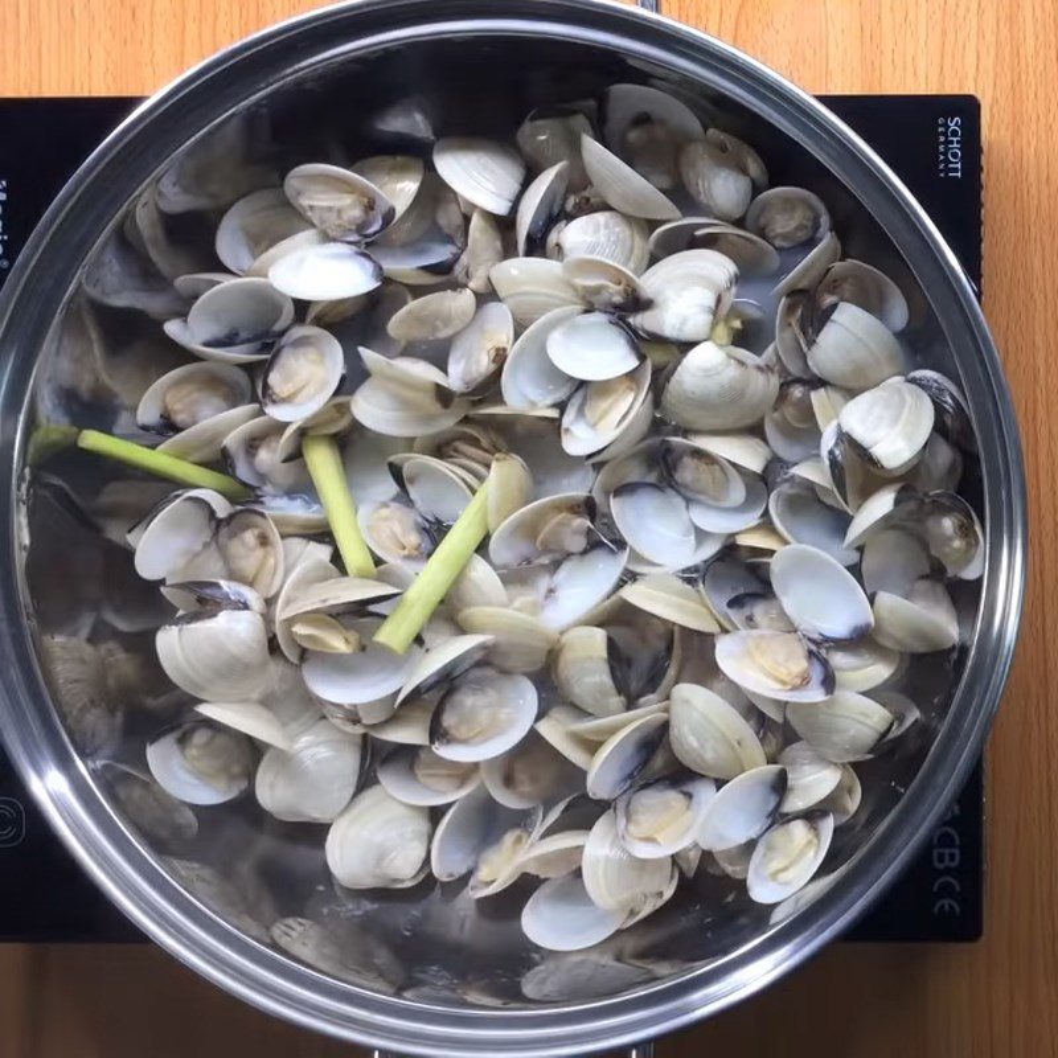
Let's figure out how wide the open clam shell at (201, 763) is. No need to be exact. 4 centimeters
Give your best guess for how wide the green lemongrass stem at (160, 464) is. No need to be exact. 1 centimeter
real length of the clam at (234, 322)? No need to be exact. 4 centimeters
